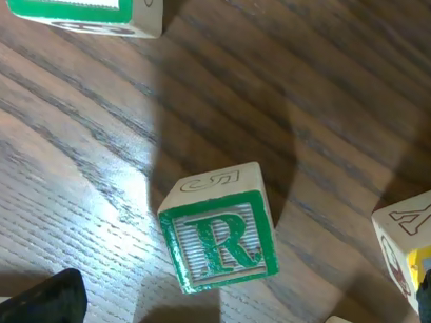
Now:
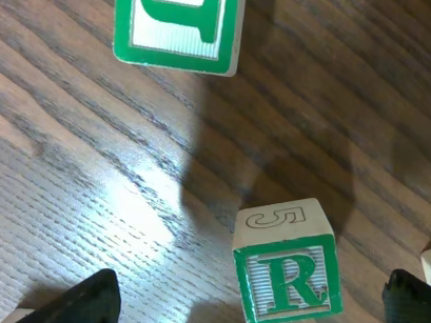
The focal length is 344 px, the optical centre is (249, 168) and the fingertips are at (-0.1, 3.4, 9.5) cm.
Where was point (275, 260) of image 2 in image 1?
[203, 221]
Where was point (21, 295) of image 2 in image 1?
out of view
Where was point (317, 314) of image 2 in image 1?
[253, 276]
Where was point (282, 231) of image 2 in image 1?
[211, 192]
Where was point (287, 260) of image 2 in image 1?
[216, 221]
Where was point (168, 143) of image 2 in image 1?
[99, 113]
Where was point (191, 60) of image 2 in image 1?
[91, 11]
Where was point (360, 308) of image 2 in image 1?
[315, 275]
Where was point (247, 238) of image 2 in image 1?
[175, 200]
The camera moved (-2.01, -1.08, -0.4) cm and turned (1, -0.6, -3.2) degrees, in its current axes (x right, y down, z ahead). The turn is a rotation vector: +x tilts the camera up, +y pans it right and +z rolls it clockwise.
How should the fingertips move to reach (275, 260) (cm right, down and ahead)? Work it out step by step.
Match in image 1: (203, 221)
Lens distortion: small
With the camera's turn undone = (203, 221) rotated by (-1, 0.6, 3.2) degrees = (203, 225)
Disparity in x = 203 - 275 = -72 px
Pixels from centre = 203 - 249 = -46 px
Depth = (focal length * move right - pixels from centre * move ahead) / disparity = (344 * (-2.01) - (-46) * (-0.4)) / (-72) = (-691.44 - 18.4) / (-72) = -709.84 / (-72) = 9.9 cm
Right of the camera = (x - centre x) * depth / focal length = (275 - 249) * 9.9 / 344 = 0.7 cm
Down from the camera = (y - centre y) * depth / focal length = (260 - 168) * 9.9 / 344 = 2.6 cm
Offset = (right, down, depth) - fingertips = (0.7, 2.6, 9.9) - (-0.1, 3.4, 9.5) = (0.8, -0.8, 0.4) cm
Would closing now pinch that exact spot? maybe
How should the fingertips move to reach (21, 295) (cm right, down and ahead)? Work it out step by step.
Match in image 1: out of view, so can't triangulate
Depth ≈ 13.9 cm
Right of the camera = (x - centre x) * depth / focal length = (21 - 249) * 13.9 / 344 = -9.2 cm
Down from the camera = (y - centre y) * depth / focal length = (295 - 168) * 13.9 / 344 = 5.1 cm
Offset = (right, down, depth) - fingertips = (-9.2, 5.1, 13.9) - (-0.1, 3.4, 9.5) = (-9.1, 1.7, 4.4) cm
Would closing now pinch that exact spot? no
